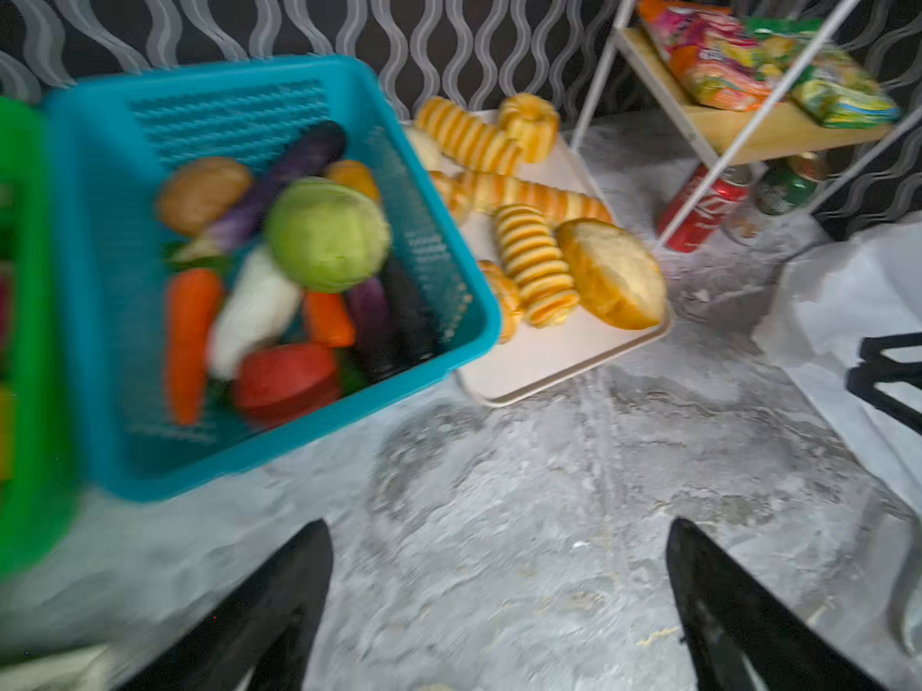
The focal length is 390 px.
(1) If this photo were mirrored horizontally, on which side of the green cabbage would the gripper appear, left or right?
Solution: left
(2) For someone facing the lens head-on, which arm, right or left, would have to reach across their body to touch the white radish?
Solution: left
